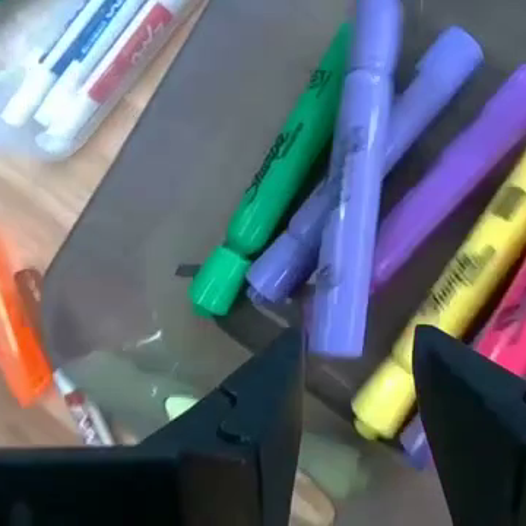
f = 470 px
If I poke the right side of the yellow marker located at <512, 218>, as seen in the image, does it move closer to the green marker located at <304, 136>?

Yes.

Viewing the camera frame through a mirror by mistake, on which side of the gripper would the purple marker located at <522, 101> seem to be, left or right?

Left.

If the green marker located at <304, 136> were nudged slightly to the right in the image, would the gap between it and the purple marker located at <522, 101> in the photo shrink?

Yes.

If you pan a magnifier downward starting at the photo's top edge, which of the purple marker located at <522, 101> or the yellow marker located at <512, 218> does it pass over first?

The purple marker.

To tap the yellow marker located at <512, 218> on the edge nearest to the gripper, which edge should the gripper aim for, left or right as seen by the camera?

Left.

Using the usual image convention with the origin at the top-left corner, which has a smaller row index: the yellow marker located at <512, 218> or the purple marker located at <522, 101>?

The purple marker.

